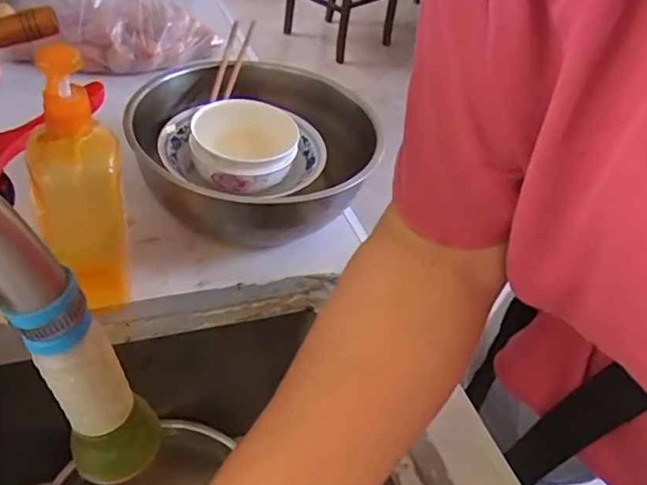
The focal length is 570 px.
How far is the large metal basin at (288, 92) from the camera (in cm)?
66.9
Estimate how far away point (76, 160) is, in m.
0.46
